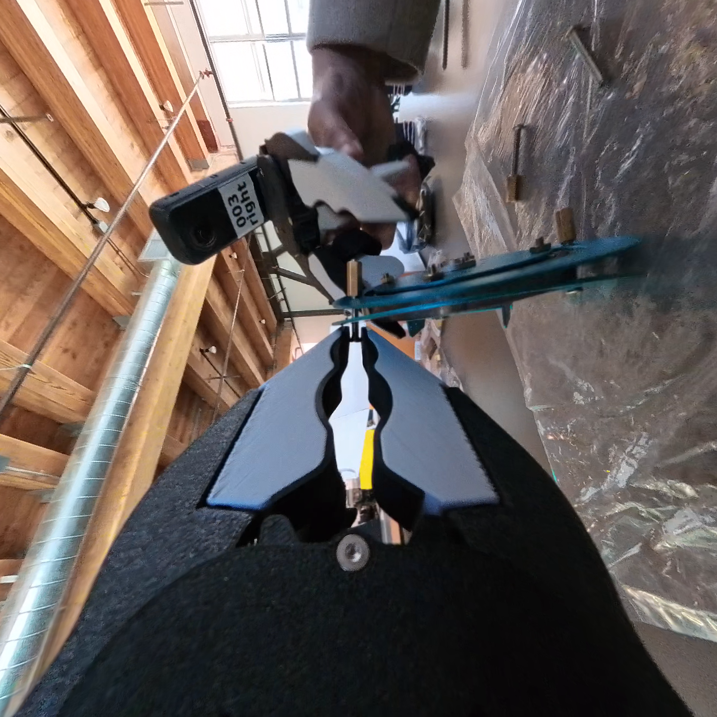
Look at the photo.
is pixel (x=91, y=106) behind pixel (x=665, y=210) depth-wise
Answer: yep
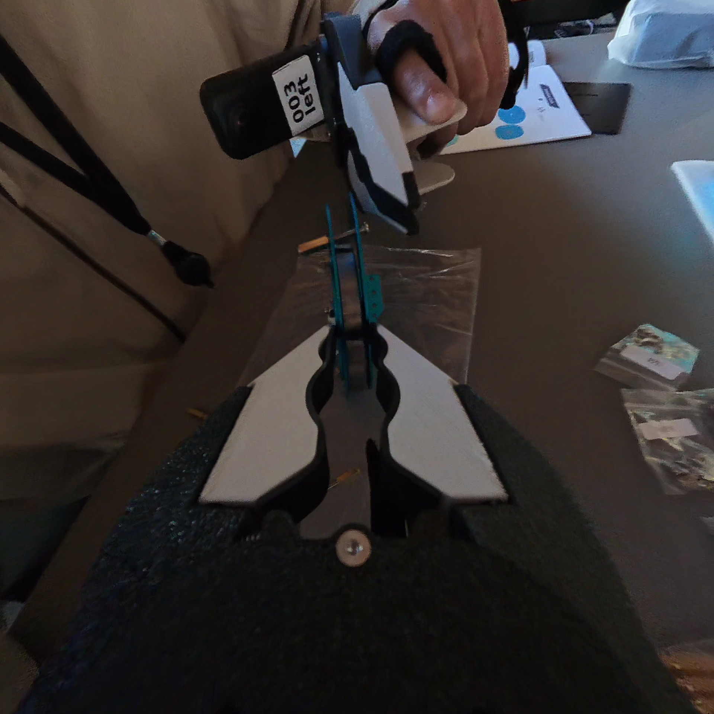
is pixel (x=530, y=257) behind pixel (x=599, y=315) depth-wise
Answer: yep
